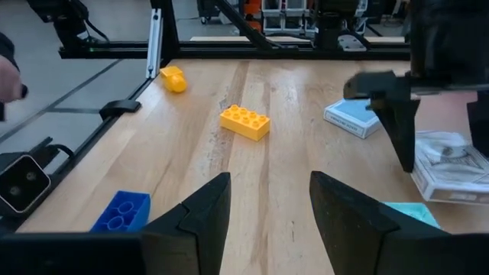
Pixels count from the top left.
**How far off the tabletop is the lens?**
~20.0 cm

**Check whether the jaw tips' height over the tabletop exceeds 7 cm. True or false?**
True

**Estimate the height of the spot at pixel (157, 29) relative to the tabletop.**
~7.3 cm

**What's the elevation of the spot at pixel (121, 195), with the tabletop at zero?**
~2.3 cm

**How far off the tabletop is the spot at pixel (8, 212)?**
~1.6 cm

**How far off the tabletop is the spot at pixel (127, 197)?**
~2.2 cm

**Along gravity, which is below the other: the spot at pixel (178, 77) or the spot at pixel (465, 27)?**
The spot at pixel (178, 77)

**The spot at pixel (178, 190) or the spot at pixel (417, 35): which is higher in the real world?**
The spot at pixel (417, 35)

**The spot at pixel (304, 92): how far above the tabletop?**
~0.0 cm

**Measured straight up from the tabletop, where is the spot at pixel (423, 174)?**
~3.5 cm

